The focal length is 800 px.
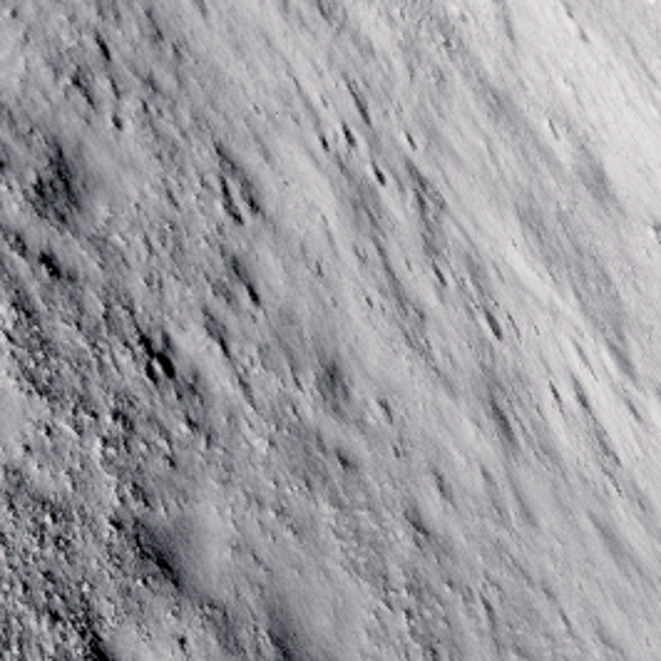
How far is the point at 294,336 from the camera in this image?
10.7 meters

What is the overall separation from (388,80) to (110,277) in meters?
11.0

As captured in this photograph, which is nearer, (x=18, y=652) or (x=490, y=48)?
(x=18, y=652)

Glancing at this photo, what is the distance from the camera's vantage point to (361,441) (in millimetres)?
10560

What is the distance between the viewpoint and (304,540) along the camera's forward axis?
29.2 feet

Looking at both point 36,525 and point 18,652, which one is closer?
point 18,652

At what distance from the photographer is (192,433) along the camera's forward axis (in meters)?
8.52

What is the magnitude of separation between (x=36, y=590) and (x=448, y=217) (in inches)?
456

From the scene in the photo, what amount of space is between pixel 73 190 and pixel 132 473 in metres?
3.35

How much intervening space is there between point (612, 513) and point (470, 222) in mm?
6439

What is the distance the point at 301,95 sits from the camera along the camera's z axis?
1454 centimetres

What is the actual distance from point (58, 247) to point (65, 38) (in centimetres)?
353

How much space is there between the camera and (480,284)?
15.6 metres

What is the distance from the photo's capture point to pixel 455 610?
10181mm

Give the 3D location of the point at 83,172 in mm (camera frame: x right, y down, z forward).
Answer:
(-2826, -1872, 9325)

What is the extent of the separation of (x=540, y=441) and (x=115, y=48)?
944 cm

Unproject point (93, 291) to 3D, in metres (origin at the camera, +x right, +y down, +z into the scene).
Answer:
(-2.43, -0.45, 8.52)

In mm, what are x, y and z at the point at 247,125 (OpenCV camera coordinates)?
(-1303, -3346, 12661)

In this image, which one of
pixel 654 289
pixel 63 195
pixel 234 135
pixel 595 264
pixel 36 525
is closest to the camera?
pixel 36 525

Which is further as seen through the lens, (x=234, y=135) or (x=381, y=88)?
(x=381, y=88)

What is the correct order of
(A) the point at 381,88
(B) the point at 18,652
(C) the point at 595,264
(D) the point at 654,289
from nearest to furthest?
(B) the point at 18,652
(A) the point at 381,88
(C) the point at 595,264
(D) the point at 654,289

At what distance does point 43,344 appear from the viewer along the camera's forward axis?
25.4ft

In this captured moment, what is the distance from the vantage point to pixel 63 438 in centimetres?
741
